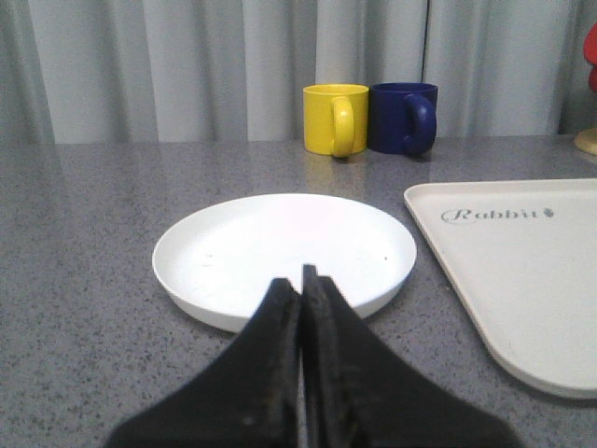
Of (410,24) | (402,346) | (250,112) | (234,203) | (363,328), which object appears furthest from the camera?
(250,112)

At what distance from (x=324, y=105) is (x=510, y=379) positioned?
1.368ft

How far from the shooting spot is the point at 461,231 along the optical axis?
37.8 centimetres

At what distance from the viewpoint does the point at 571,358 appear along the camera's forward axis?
0.785 feet

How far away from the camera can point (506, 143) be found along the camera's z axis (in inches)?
25.29

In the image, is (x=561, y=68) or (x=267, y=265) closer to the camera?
(x=267, y=265)

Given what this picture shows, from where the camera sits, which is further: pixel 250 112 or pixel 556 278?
pixel 250 112

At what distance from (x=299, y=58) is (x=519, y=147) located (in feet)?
1.070

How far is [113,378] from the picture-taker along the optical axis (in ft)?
0.778

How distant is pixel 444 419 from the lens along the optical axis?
0.060m

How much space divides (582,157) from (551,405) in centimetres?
45.1

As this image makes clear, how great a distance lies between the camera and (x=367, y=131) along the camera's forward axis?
622mm

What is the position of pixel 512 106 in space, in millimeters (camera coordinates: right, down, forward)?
(307, -139, 664)

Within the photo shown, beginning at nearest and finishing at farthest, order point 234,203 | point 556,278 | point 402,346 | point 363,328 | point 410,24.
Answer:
point 363,328 → point 402,346 → point 556,278 → point 234,203 → point 410,24

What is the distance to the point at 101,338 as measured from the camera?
0.268 metres

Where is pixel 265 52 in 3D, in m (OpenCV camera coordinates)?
(-0.048, -0.211, 0.645)

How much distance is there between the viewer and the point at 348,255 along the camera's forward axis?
35.1 cm

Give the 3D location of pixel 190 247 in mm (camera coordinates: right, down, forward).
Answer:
(-85, 35, 358)

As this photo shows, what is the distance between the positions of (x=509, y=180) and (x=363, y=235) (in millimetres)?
218

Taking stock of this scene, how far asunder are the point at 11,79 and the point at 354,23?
49.4cm

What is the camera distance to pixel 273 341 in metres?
0.086

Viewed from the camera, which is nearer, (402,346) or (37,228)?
(402,346)

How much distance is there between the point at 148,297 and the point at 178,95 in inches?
17.02
